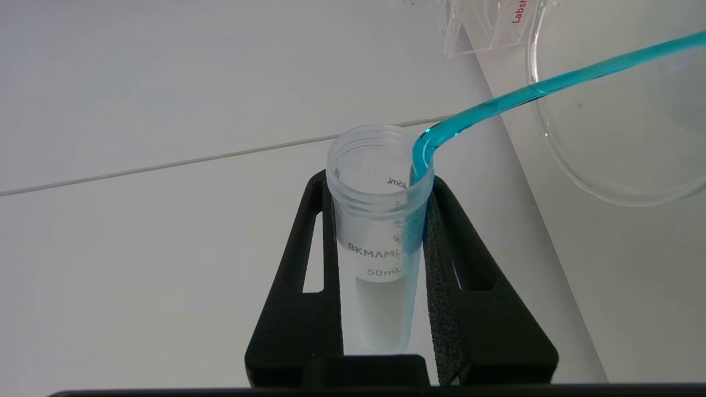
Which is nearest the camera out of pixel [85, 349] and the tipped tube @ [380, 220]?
tipped tube @ [380, 220]
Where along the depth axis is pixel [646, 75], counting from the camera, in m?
0.22
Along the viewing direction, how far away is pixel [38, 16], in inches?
21
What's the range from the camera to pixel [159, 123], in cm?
45
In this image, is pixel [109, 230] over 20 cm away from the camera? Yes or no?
yes
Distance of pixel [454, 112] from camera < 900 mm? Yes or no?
yes
